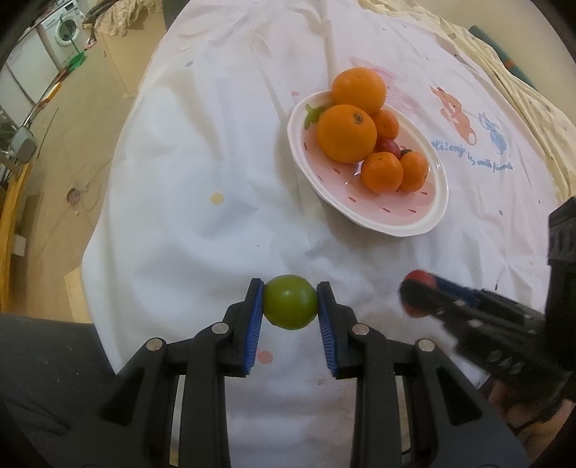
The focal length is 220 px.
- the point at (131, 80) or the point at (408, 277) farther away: the point at (131, 80)
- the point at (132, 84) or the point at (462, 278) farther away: the point at (132, 84)
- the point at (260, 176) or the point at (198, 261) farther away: the point at (260, 176)
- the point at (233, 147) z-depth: 185 mm
